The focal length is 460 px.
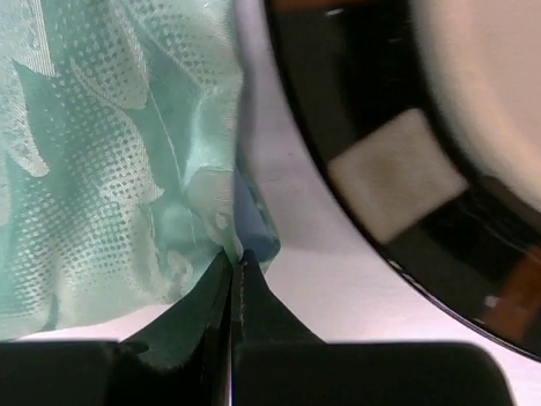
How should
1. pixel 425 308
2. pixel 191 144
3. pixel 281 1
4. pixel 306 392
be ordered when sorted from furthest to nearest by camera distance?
pixel 425 308
pixel 191 144
pixel 281 1
pixel 306 392

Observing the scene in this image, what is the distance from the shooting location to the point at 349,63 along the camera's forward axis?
0.362 ft

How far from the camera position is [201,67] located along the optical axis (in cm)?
12.6

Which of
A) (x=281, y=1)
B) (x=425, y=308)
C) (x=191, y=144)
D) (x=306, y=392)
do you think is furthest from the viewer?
(x=425, y=308)

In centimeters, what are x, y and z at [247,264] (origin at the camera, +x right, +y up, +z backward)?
(-0.6, -1.7, -13.0)

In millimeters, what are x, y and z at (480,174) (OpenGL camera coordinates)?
(55, 8, -121)

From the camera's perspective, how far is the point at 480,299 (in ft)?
0.416

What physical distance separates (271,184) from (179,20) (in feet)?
0.173

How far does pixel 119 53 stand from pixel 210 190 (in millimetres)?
47

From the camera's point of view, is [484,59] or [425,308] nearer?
[484,59]

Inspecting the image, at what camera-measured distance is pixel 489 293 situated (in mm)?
127

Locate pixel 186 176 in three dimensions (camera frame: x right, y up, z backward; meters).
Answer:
(-0.026, 0.008, -0.141)

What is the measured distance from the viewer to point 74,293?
164 millimetres

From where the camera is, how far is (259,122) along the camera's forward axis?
0.428ft

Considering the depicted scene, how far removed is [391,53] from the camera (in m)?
0.110

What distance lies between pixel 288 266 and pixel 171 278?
0.040 meters

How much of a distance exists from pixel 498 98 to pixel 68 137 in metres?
0.124

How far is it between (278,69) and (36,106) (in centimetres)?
7.7

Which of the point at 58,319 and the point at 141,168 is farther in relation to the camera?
the point at 58,319

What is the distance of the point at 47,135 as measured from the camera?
0.141 m

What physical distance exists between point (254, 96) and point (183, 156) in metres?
0.030

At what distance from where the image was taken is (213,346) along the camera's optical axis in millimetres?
78

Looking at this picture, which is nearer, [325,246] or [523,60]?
[523,60]
